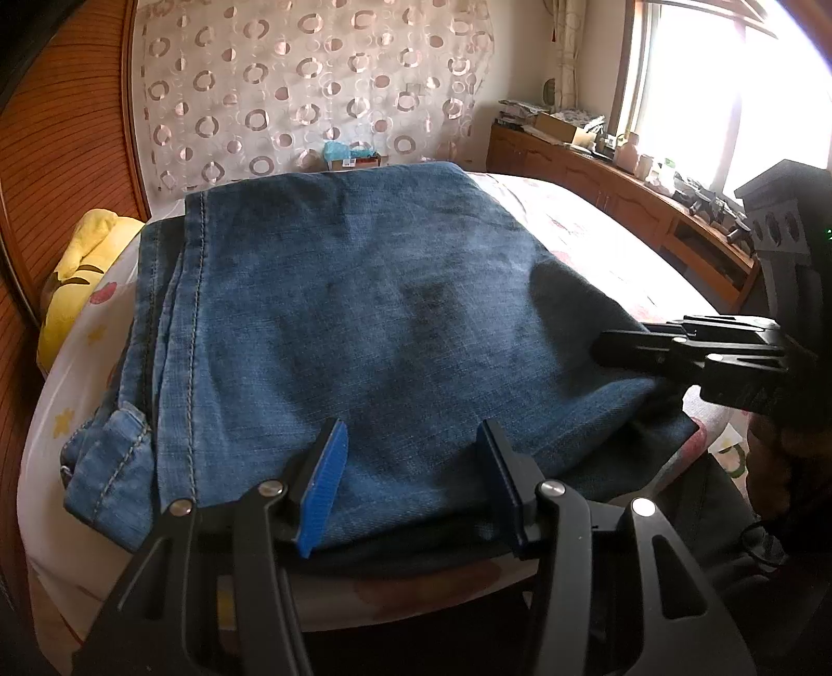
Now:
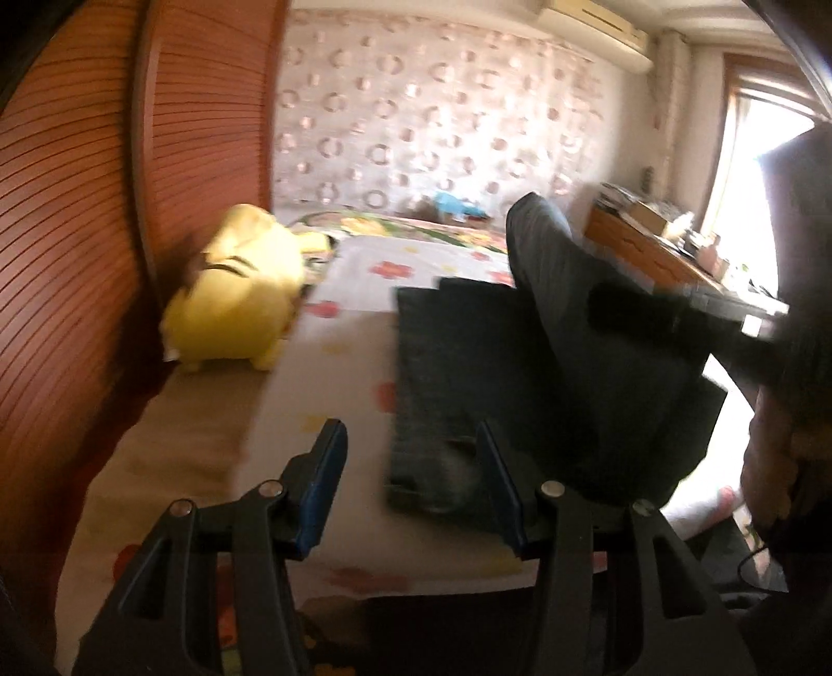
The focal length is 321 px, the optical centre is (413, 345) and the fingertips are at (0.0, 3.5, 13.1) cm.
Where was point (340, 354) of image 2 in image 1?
[98, 339]
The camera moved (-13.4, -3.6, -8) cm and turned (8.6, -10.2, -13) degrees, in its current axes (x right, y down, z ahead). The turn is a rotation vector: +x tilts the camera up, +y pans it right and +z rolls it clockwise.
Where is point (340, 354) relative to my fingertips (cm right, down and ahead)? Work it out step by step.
In image 1: (98, 339)
Lens distortion: too large to triangulate
Depth by eye ~ 26.9 cm
Right of the camera = (x - centre x) * depth / focal length = (340 - 413) * 26.9 / 321 = -6.1 cm
Down from the camera = (y - centre y) * depth / focal length = (354 - 345) * 26.9 / 321 = 0.8 cm
From the fingertips = (right, down, depth) - fingertips = (-6.1, 0.8, 26.9) - (0.0, 3.5, 13.1) = (-6.1, -2.7, 13.8) cm
Would closing now pinch that exact spot? no
